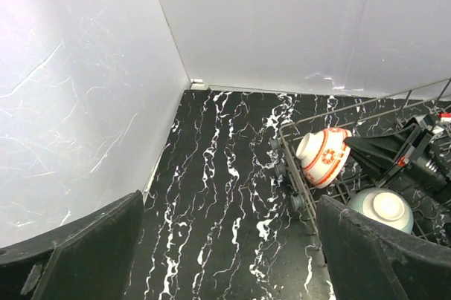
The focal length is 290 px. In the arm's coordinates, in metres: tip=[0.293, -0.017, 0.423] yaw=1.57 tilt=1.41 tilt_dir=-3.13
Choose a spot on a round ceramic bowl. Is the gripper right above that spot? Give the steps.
Round ceramic bowl: pixel (381, 204)
Going straight down, the gripper lands at: (261, 295)
Error right in the image: about 0.206 m
Error up in the image: about 0.125 m
Image right, in the arm's axes = (cos(yaw), sin(yaw)) = (cos(1.57), sin(1.57)) = (0.001, 1.000)
Image up, in the arm's axes = (-sin(yaw), cos(yaw)) = (-1.000, 0.001)
Move = error right * image right + error up * image up = 0.206 * (0.001, 1.000) + 0.125 * (-1.000, 0.001) = (-0.125, 0.206) m
Target = tip + move = (0.293, -0.017) + (-0.125, 0.206) = (0.168, 0.189) m
Length of the move = sqrt((-0.125)^2 + 0.206^2) = 0.241 m
Lined up (within 0.02 m)? 0.241 >= 0.02, so no
